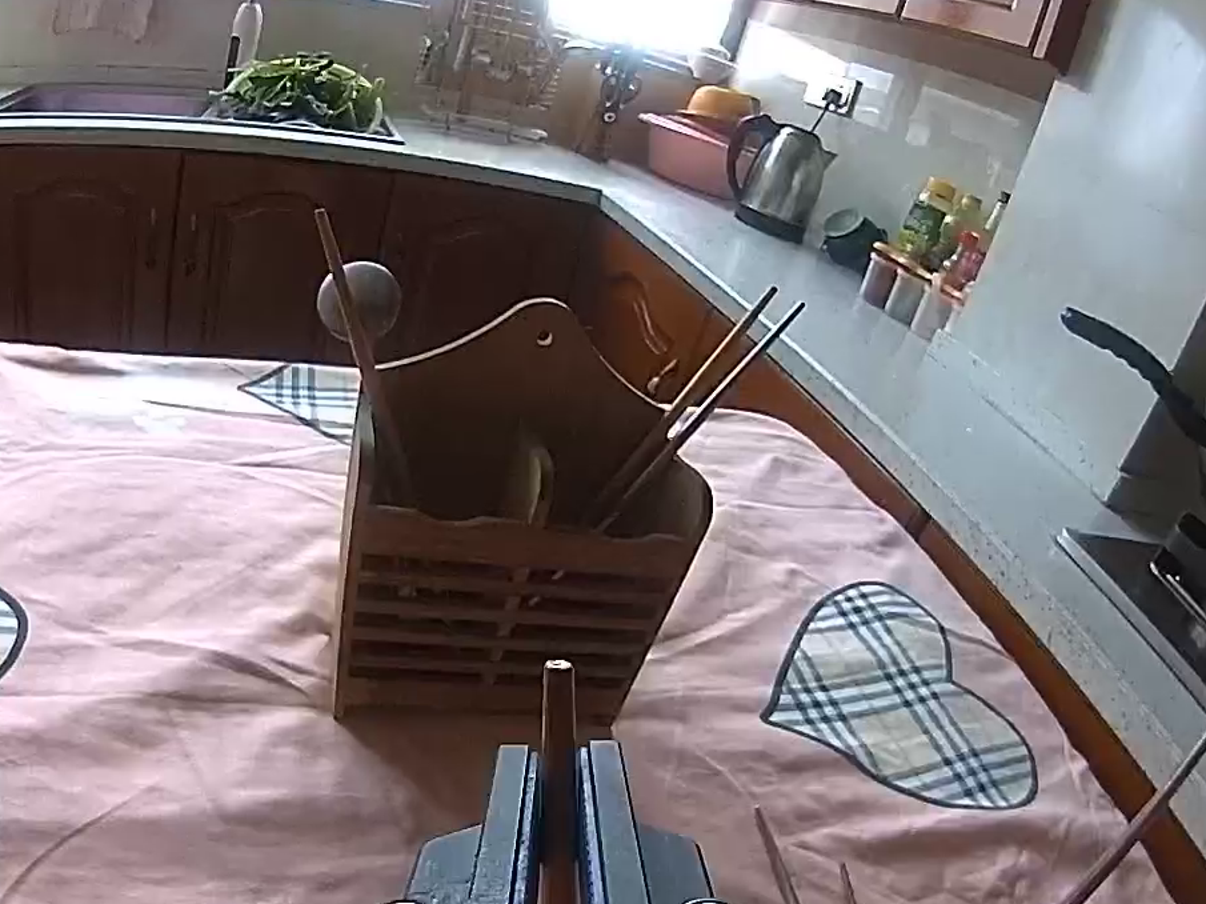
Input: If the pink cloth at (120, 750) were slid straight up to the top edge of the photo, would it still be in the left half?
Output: Yes
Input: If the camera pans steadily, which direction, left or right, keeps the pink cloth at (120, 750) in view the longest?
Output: Left
